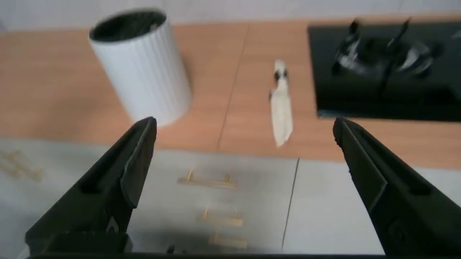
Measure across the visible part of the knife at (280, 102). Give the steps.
Actual size ~ 4.3 cm
Opposite edges: (270, 104), (290, 102)
Apparent size = sqrt((290 - 270)**2 + (104 - 102)**2) = 20 px
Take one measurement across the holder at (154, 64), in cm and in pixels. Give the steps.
Actual size ~ 13.4 cm
Opposite edges: (110, 80), (180, 56)
Apparent size = sqrt((180 - 110)**2 + (80 - 56)**2) = 74 px
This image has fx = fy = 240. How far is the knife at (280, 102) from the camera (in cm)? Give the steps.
Distance from the camera = focal length * actual size / apparent size = 240 * 4.3 / 20 = 51.6 cm
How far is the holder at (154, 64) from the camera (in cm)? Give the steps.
Distance from the camera = focal length * actual size / apparent size = 240 * 13.4 / 74 = 43.5 cm
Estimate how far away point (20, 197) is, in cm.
106.0
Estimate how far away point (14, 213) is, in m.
1.11
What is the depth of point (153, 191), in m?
0.70
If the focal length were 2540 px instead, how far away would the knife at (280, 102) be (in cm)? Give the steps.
Distance from the camera = focal length * actual size / apparent size = 2540 * 4.3 / 20 = 546.1 cm
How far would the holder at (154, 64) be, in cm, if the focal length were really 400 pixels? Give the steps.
Distance from the camera = focal length * actual size / apparent size = 400 * 13.4 / 74 = 72.4 cm
